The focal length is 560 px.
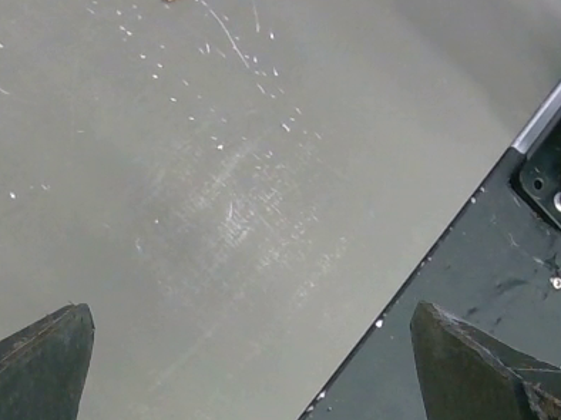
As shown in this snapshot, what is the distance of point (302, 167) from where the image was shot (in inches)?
12.81

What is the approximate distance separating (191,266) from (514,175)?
21.7cm

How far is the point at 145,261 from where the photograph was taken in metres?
0.288

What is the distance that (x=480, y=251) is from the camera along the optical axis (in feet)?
1.157

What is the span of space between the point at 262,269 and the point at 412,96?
14.7 centimetres

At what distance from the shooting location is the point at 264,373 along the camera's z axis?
11.74 inches

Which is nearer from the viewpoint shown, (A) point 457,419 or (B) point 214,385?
(A) point 457,419

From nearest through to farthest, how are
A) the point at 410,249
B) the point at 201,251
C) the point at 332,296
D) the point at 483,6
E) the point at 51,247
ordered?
1. the point at 51,247
2. the point at 201,251
3. the point at 332,296
4. the point at 410,249
5. the point at 483,6

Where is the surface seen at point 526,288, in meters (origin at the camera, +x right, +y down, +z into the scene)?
(0.155, 0.050, 0.357)

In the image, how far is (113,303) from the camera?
279mm

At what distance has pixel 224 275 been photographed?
30.0cm

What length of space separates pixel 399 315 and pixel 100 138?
0.196 meters

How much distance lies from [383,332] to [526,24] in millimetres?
236

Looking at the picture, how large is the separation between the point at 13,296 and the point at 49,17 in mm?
147

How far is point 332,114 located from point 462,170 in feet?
0.304

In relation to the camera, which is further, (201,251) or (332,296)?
(332,296)

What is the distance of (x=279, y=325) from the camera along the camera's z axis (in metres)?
0.305

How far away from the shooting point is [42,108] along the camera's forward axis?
0.928ft

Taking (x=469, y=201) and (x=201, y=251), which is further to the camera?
(x=469, y=201)

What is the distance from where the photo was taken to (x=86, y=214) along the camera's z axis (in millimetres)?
282

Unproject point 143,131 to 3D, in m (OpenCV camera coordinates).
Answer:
(-0.074, -0.042, 0.298)

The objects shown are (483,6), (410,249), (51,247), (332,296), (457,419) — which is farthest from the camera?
(483,6)

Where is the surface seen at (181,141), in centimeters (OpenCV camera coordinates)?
(-5.4, -3.7, 30.5)
